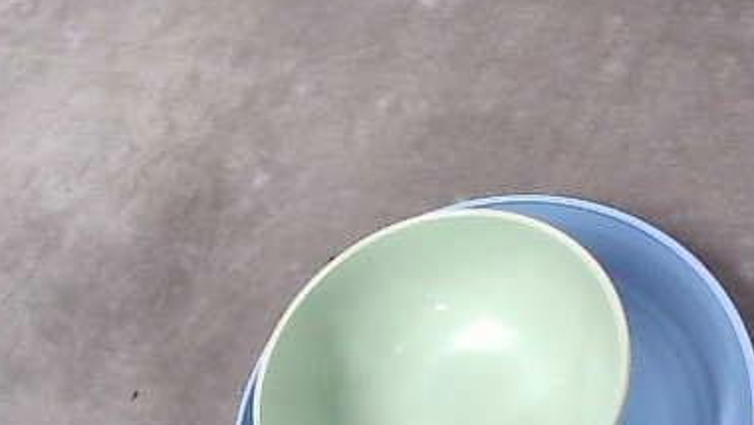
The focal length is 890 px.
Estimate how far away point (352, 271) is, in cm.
35.6
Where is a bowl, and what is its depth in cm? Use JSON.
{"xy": [443, 382], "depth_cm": 36.9}
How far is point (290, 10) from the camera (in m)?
0.548
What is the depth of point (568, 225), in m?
0.360
